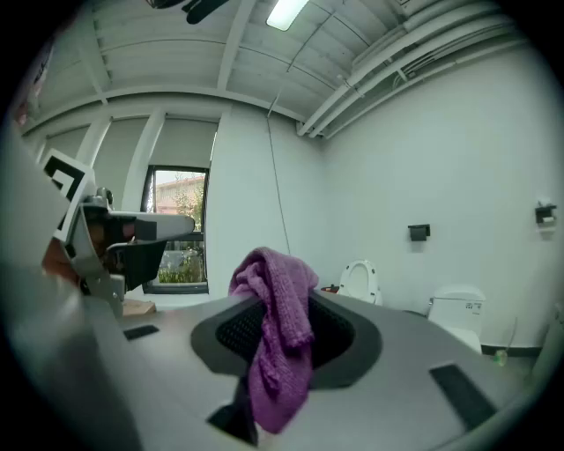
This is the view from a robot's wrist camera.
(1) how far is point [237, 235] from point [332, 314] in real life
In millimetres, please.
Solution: 1262 millimetres
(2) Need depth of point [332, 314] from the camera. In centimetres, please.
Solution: 6.7 centimetres
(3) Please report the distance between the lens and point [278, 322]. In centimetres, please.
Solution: 7.8 centimetres
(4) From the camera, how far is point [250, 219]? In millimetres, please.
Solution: 1307 millimetres
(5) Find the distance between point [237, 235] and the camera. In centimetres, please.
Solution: 122.6 centimetres
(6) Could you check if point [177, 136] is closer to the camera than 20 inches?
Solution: no
